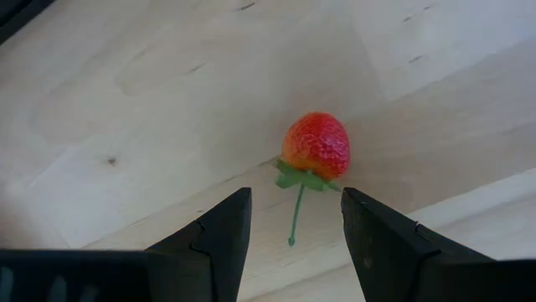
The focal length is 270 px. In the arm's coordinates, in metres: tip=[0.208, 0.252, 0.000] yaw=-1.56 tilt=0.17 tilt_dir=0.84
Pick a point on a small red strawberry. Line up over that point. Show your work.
Small red strawberry: at (315, 162)
Spot straight below the gripper: (296, 191)
Offset right in the image ≈ 0.007 m
Offset up in the image ≈ 0.017 m
Image right, in the arm's axes = (cos(yaw), sin(yaw)) = (cos(-1.56), sin(-1.56)) = (0.011, -1.000)
Image up, in the arm's axes = (-sin(yaw), cos(yaw)) = (1.000, 0.011)
Move = offset right × image right + offset up × image up = 0.007 × (0.011, -1.000) + 0.017 × (1.000, 0.011) = (0.017, -0.007) m
New position = tip + move = (0.208, 0.252) + (0.017, -0.007) = (0.225, 0.245) m
Distance to move = √(0.017² + (-0.007)²) = 0.018 m
Lined up before moving (within 0.02 m)? 0.018 < 0.02, so yes
